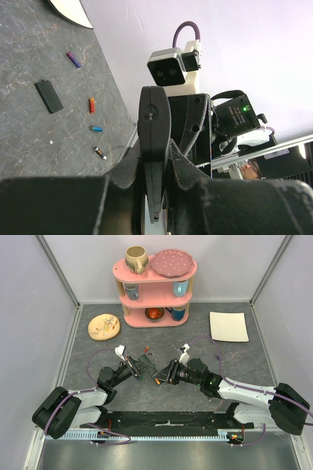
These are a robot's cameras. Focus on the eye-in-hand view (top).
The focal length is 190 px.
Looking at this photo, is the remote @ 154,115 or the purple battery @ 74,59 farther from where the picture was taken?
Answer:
That would be the purple battery.
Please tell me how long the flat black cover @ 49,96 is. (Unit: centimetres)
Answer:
5.8 cm or so.
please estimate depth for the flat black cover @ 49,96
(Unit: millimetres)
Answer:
Close to 337 mm.
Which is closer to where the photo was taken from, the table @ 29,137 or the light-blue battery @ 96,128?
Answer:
The table sits closer.
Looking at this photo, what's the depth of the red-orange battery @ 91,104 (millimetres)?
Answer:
Roughly 476 mm from the viewpoint.
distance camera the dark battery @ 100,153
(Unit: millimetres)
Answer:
Looks like 443 mm.
